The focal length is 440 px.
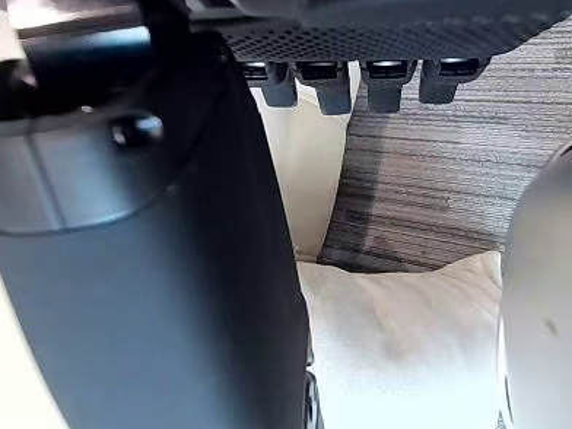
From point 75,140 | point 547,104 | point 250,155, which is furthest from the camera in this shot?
point 547,104

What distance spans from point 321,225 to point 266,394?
0.620 m

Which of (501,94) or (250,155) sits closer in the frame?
(250,155)

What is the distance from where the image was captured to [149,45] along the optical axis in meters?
0.050

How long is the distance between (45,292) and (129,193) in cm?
1.4

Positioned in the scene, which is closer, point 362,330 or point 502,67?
point 362,330

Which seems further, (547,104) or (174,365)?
(547,104)

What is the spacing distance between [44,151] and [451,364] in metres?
0.479

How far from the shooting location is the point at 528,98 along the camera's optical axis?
553 millimetres

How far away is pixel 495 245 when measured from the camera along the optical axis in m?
0.563

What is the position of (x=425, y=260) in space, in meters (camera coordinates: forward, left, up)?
(0.610, -0.196, -0.065)

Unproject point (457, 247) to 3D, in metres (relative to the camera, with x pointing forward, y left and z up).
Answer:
(0.588, -0.235, -0.046)

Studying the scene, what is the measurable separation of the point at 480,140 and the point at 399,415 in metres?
0.373

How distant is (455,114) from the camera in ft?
1.977

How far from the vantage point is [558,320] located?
74 mm

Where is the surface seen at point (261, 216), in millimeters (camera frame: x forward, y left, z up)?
(64, 3, 0)

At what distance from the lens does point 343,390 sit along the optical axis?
0.368 metres

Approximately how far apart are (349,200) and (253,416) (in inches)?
24.63

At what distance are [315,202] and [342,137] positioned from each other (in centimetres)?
11.1

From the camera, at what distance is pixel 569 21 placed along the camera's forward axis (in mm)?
533

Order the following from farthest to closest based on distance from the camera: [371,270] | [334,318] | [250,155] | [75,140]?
[371,270] > [334,318] > [250,155] > [75,140]

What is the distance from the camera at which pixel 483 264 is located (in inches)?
21.86

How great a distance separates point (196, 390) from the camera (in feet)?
0.188
